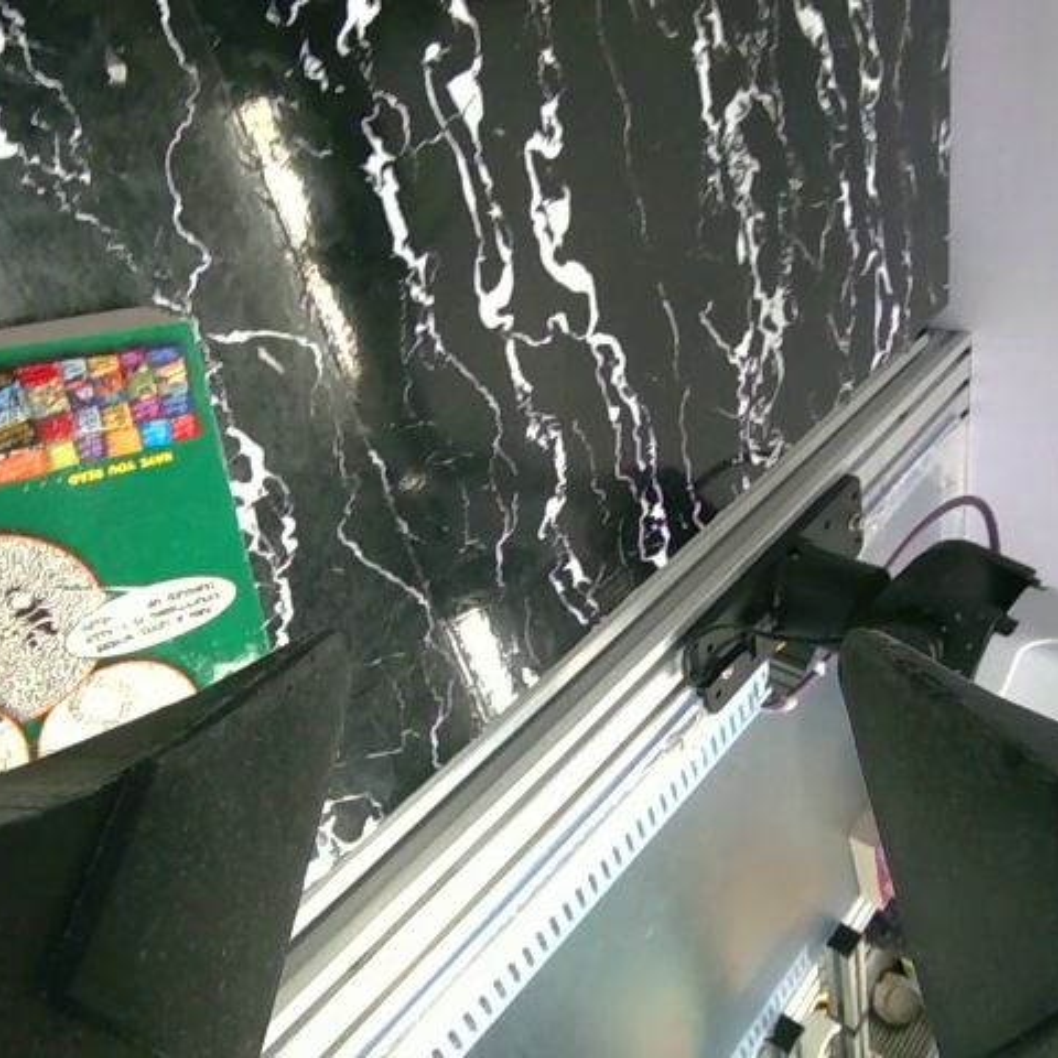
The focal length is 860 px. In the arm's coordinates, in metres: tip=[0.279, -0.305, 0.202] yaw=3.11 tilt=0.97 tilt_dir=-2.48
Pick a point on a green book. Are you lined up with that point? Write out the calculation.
Green book: at (78, 583)
Spot straight below the gripper: (197, 487)
Gap right in the picture ≈ -0.033 m
Gap up in the picture ≈ -0.022 m
Picture right, in the arm's axes = (cos(yaw), sin(yaw)) = (cos(3.11), sin(3.11)) = (-1.000, 0.032)
Picture up, in the arm's axes = (-sin(yaw), cos(yaw)) = (-0.032, -1.000)
Move = gap right × picture right + gap up × picture up = -0.033 × (-1.000, 0.032) + (-0.022) × (-0.032, -1.000) = (0.034, 0.021) m
Goal = tip + move = (0.279, -0.305) + (0.034, 0.021) = (0.313, -0.284) m
Distance to move = √(0.034² + 0.021²) = 0.040 m
Lined up (within 0.02 m)? 0.040 ≥ 0.02, so no
